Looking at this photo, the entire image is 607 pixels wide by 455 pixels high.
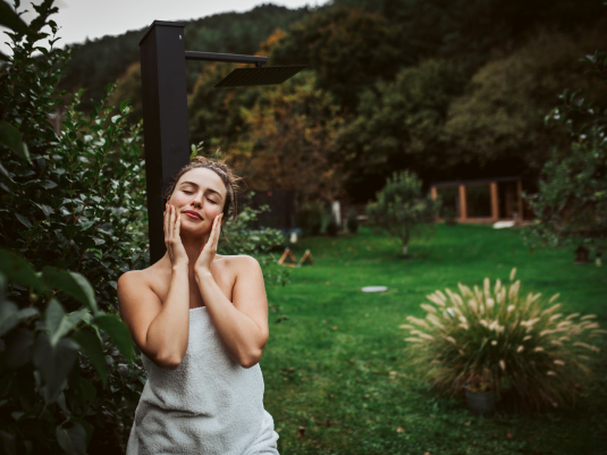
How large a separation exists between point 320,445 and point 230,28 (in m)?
37.0

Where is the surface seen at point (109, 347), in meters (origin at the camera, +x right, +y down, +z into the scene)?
(-0.88, 0.55, 2.07)

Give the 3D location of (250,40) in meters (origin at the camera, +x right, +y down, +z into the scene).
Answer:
(-3.96, -13.86, 34.03)

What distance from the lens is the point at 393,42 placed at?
29.8 m

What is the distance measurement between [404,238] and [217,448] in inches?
549

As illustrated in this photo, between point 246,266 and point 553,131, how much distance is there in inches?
958

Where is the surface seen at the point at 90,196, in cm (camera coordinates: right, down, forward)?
(-90, -13, 191)

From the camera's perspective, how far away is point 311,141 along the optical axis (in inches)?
829

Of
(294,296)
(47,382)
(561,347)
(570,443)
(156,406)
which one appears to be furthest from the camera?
(294,296)

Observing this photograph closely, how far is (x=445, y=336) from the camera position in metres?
4.55

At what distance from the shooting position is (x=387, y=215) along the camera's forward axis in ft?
48.8

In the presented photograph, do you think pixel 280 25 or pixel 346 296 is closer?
pixel 346 296

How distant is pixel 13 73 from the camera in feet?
5.66

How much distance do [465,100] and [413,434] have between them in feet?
78.0

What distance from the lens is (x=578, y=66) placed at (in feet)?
71.4

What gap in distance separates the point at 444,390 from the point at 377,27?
28153 millimetres

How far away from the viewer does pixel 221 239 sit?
12.9ft

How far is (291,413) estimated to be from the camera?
4.47m

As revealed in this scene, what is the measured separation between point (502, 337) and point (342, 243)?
14810 mm

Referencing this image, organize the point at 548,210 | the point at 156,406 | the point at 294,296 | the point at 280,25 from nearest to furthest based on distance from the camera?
the point at 156,406 → the point at 548,210 → the point at 294,296 → the point at 280,25

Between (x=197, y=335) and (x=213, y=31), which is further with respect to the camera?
(x=213, y=31)

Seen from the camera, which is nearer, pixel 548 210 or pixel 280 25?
pixel 548 210

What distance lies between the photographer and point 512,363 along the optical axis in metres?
4.37
